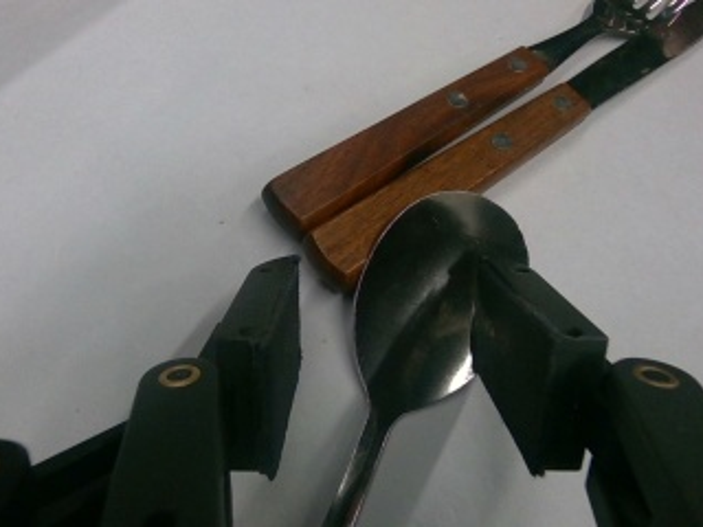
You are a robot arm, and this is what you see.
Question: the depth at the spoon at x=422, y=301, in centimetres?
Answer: 9.4 cm

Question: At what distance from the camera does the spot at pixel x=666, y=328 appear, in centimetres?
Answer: 12.6 cm

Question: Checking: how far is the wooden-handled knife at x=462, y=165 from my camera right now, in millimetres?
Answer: 125 mm

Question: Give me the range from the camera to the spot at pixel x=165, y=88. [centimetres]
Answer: 13.6 cm

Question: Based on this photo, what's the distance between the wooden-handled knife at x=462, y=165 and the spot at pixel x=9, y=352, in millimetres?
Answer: 114 mm

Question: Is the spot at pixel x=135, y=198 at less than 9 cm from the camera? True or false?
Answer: false

